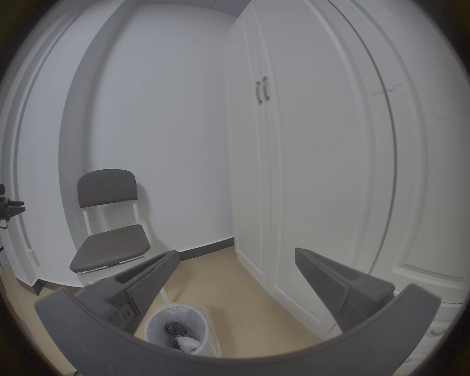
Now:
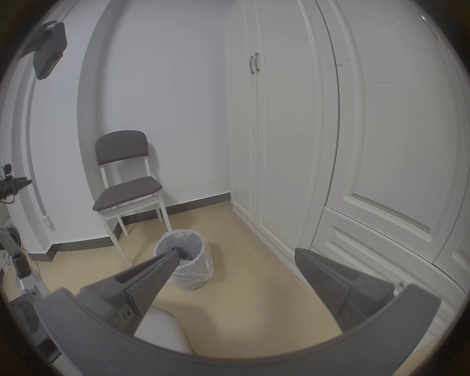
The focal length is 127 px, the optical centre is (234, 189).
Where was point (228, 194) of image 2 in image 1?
[231, 240]
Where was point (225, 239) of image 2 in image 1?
[232, 301]
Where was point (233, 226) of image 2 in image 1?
[240, 282]
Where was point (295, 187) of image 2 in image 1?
[327, 253]
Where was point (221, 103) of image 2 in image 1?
[220, 138]
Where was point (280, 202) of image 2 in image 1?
hidden
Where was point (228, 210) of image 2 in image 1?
[232, 261]
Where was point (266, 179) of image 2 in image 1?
[283, 238]
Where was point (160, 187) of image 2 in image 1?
[148, 247]
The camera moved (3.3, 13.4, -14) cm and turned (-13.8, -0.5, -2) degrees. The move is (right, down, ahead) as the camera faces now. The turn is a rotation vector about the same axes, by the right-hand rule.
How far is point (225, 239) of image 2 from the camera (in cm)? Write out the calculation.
In image 1: (232, 301)
Lens distortion: too large to triangulate
Depth ≈ 85.9 cm
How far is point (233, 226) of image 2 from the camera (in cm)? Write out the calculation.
In image 1: (240, 282)
Lens distortion: too large to triangulate
Depth ≈ 99.5 cm
